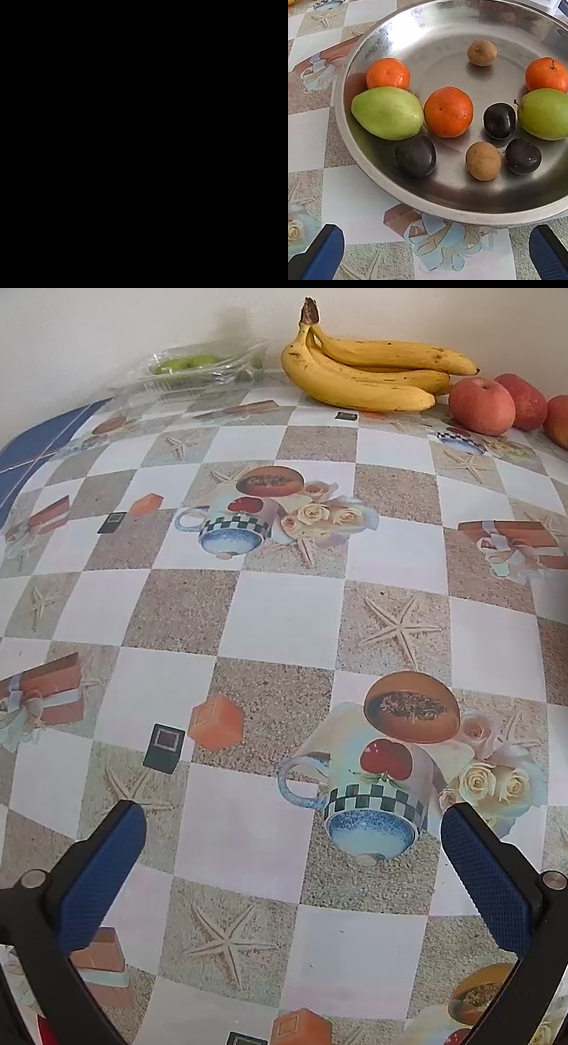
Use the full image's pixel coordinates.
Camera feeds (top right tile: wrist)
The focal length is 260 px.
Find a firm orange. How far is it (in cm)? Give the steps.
Position in the image: (447, 112)
Opposite edges: (448, 86), (448, 138)
Span in pixels = 138 - 86 = 52 px
Physical span: about 3.7 cm
Depth = focal length * physical span / span in pixels = 260 * 3.7 / 52 = 18.5 cm
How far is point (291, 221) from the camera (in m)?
0.175
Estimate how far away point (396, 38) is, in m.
0.233
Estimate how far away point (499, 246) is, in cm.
16.3
